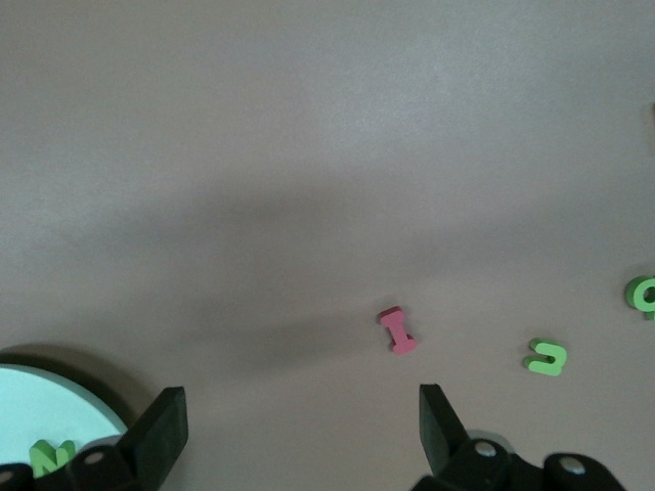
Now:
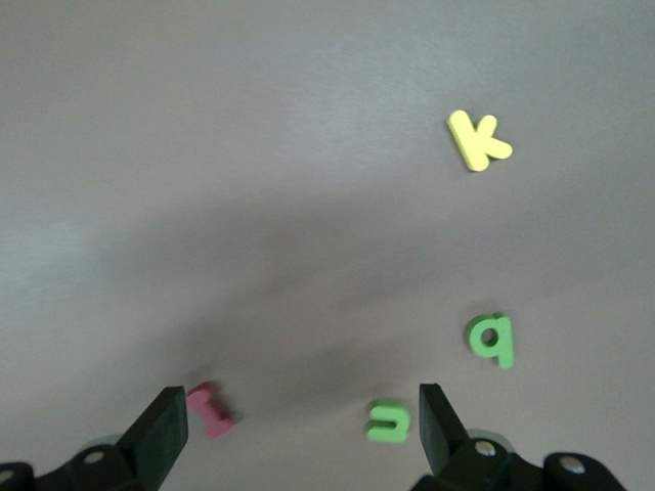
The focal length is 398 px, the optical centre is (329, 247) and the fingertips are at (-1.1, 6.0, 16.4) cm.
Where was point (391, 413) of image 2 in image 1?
[550, 350]
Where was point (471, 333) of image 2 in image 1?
[635, 290]
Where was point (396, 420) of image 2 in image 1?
[556, 356]
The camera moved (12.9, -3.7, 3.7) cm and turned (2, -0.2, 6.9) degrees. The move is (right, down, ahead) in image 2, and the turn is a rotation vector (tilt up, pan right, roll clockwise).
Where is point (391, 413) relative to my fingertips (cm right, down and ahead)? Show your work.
In image 1: (550, 350)
Lens distortion: small
Corrected for the turn = (550, 350) rotated by (-2, 0.2, -6.9) degrees = (565, 337)
Parallax in x = 565 - 391 = 174 px
Pixels from centre = 565 - 329 = 236 px
Depth = (focal length * move right - pixels from centre * move ahead) / parallax = (398 * 12.9 - 236 * 3.7) / 174 = (5134.2 - 873.2) / 174 = 4261 / 174 = 24.5 cm
Right of the camera ≈ 3.8 cm
Down from the camera ≈ 10.4 cm
Offset = (right, down, depth) - fingertips = (3.8, 10.4, 24.5) - (-1.1, 6.0, 16.4) = (4.9, 4.4, 8.1) cm
If I closed now, would that point be between the fingertips? no
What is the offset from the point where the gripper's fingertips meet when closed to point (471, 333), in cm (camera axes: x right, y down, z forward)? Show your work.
In image 1: (635, 290)
Lens distortion: small
Corrected for the turn = (635, 290) rotated by (-2, 0.2, -6.9) degrees = (642, 267)
Parallax in x = 642 - 471 = 171 px
Pixels from centre = 642 - 329 = 313 px
Depth = (focal length * move right - pixels from centre * move ahead) / parallax = (398 * 12.9 - 313 * 3.7) / 171 = (5134.2 - 1158.1) / 171 = 3976.1 / 171 = 23.3 cm
Right of the camera = (x - centre x) * depth / focal length = (471 - 329) * 23.3 / 398 = 8.3 cm
Down from the camera = (y - centre y) * depth / focal length = (333 - 247) * 23.3 / 398 = 5.0 cm
Offset = (right, down, depth) - fingertips = (8.3, 5.0, 23.3) - (-1.1, 6.0, 16.4) = (9.4, -1.0, 6.9) cm
If I closed now, would that point be between the fingertips? no
